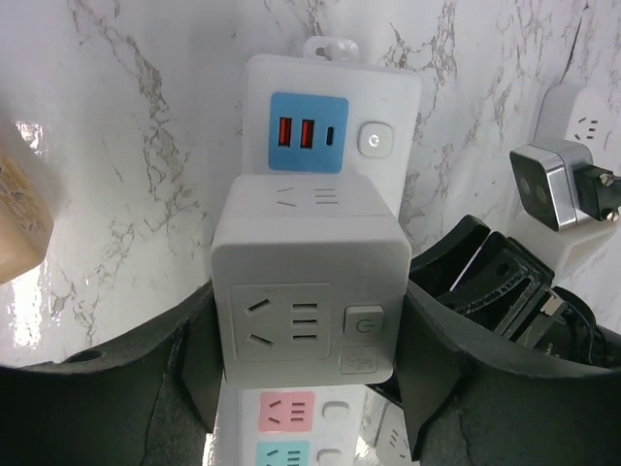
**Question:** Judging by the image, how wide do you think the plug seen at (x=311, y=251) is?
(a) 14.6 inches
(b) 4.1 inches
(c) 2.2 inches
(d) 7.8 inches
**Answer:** c

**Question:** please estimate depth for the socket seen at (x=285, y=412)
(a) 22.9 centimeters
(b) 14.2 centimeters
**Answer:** a

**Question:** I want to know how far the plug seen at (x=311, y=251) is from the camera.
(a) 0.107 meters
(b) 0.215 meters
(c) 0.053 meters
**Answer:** a

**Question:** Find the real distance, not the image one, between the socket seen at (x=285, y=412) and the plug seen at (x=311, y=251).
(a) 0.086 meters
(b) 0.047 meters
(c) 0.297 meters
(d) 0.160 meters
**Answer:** d

